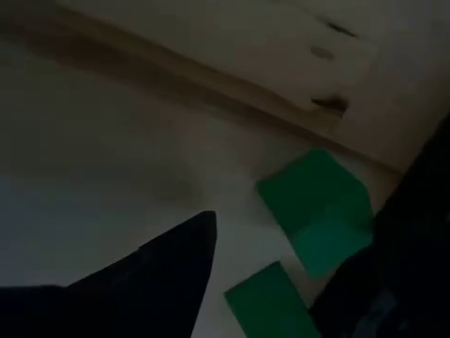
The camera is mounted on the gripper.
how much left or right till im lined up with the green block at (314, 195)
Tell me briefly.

That's 0.006 m to the right.

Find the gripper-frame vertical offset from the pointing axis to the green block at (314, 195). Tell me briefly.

0.010 m up relative to the gripper axis.

